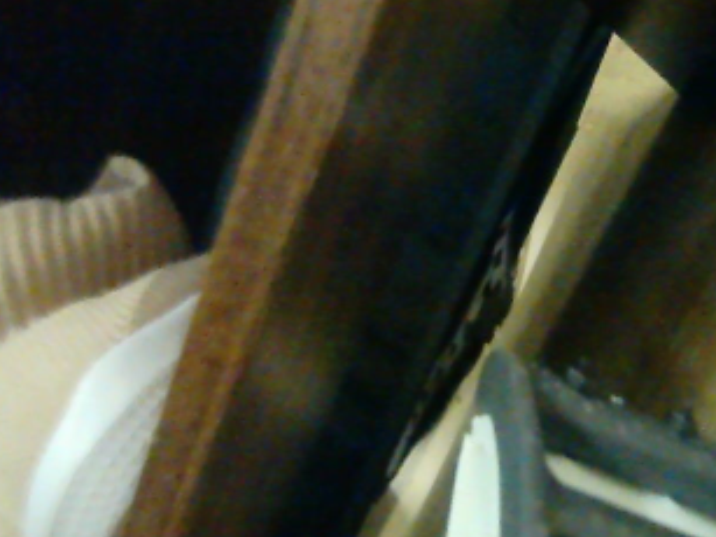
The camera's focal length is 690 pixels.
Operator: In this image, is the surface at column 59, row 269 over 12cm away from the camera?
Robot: Yes
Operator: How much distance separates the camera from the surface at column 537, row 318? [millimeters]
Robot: About 367mm
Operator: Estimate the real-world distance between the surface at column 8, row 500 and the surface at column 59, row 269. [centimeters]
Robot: About 4.6cm
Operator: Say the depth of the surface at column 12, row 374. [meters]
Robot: About 0.138m
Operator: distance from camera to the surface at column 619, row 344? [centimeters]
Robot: About 24.7cm
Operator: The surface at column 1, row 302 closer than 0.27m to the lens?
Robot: Yes
